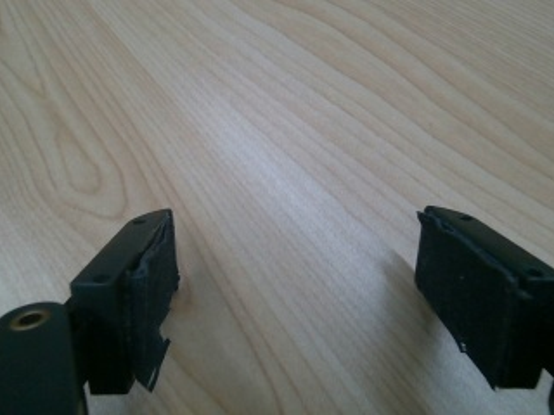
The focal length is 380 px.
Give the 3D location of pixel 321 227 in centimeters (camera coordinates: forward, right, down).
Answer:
(11.8, 1.4, 0.6)

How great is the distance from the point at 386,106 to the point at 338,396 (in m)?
0.102

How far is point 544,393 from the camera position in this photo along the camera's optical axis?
0.276ft

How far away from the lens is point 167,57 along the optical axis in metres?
0.154

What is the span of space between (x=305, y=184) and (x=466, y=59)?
9.3 centimetres

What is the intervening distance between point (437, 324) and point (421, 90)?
89 mm

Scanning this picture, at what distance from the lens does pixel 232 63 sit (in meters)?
0.153

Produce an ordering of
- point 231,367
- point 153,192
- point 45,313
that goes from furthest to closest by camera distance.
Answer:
point 153,192 > point 231,367 > point 45,313

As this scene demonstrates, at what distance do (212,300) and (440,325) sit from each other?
6.4cm

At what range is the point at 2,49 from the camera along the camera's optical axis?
0.156m

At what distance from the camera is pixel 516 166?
13.1 cm

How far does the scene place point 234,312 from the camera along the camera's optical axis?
105 mm

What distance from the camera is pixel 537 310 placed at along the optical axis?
0.209 feet

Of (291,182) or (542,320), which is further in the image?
(291,182)

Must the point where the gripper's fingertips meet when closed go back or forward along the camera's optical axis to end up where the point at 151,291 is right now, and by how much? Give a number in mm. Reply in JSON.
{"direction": "back", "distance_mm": 41}

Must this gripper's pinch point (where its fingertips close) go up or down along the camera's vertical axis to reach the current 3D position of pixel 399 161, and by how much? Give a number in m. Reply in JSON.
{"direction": "up", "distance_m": 0.022}

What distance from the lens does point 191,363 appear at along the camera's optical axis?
9.8 cm

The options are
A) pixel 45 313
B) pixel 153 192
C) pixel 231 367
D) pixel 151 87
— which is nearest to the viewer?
pixel 45 313

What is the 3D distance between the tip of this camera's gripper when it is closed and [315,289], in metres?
0.019

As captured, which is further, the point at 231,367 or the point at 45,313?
the point at 231,367

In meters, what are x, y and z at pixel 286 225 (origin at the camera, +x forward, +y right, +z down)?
(0.118, 0.003, 0.006)

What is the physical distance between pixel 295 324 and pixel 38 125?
11.6 cm

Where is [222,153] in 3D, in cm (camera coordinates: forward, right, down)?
(13.1, -1.9, -1.9)

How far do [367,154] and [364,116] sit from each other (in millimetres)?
18

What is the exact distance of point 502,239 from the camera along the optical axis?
0.076 meters

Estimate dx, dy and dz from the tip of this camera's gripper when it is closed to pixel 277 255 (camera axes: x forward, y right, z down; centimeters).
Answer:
(0.0, -0.5, 0.8)
